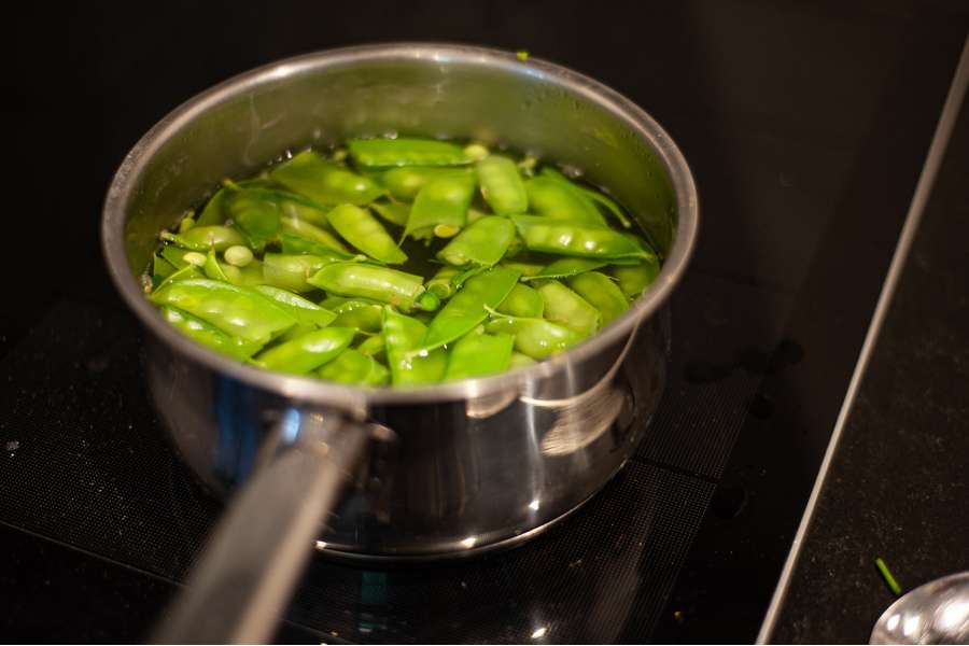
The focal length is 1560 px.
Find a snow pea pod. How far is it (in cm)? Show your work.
Pixel: (227, 308)
Opposite edges: (158, 290), (291, 326)
Span in pixels = √((291 − 158)² + (326 − 290)²) = 138 px
Real span ≈ 4.0 cm
Distance = focal length × real span ÷ span in pixels = 1560 × 4.0 ÷ 138 = 45.2 cm
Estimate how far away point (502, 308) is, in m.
0.47
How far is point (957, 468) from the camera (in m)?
0.49
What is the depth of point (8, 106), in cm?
62.3
